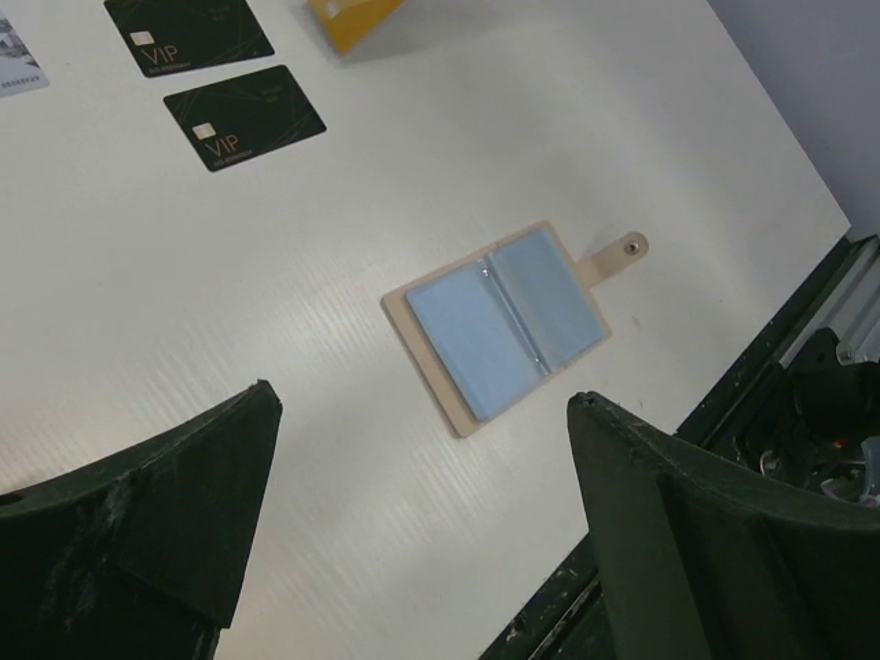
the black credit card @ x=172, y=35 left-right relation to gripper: left
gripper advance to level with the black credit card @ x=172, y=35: 275 mm
